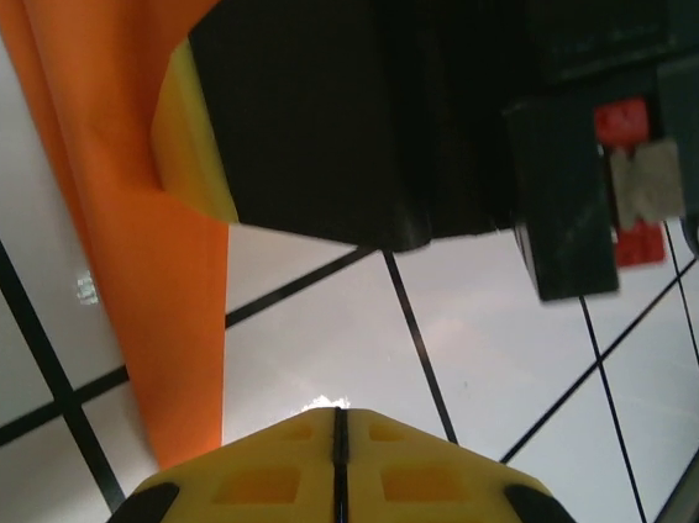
the spot at pixel column 427, row 341 compared to the spot at pixel column 592, row 328, nearer - The spot at pixel column 427, row 341.
camera-to-spot at pixel column 363, row 296 distance - 15.7 cm.
farther from camera (the spot at pixel column 678, row 242 vs the spot at pixel column 31, row 417) - The spot at pixel column 678, row 242.
the spot at pixel column 17, row 104 camera distance - 10.4 cm.
direct distance the spot at pixel column 363, row 296–the spot at pixel column 427, row 341 - 3.2 cm.
lens-to-spot at pixel column 171, row 127 distance - 9.9 cm.
